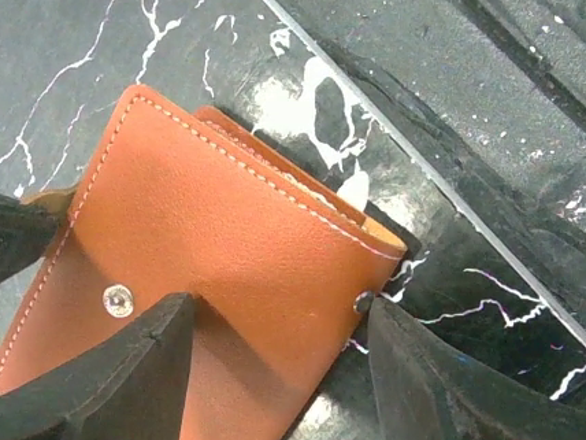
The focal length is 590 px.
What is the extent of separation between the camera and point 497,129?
0.150m

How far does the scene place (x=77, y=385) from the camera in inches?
3.41

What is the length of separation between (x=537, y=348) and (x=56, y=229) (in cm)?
12.4

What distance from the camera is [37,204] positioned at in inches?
6.08

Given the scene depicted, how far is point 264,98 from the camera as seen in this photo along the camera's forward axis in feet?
0.533

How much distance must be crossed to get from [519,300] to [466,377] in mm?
55

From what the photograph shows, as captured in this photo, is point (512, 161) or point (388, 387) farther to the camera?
point (512, 161)

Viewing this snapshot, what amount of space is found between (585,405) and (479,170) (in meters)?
0.060

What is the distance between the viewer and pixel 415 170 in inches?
5.79

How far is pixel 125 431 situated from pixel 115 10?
0.136 m

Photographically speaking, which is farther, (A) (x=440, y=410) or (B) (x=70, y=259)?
(B) (x=70, y=259)

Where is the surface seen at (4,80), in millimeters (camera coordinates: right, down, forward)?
(-98, -48, 202)

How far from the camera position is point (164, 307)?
132 millimetres

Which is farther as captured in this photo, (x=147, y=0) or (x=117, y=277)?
(x=147, y=0)

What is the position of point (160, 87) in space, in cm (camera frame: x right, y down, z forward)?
(-3.9, -3.9, 17.6)

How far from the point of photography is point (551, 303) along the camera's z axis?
0.137 metres

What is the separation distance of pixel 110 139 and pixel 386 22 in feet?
0.255

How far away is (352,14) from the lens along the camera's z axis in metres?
0.160

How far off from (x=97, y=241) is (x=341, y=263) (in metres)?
0.064

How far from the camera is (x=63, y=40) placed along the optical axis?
190 mm

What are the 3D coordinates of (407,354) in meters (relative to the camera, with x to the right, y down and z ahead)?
(0.020, 0.024, 0.104)

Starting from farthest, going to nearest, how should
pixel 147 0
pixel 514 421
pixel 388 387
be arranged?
pixel 147 0 → pixel 388 387 → pixel 514 421

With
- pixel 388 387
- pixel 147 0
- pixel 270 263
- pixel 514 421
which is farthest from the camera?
pixel 147 0
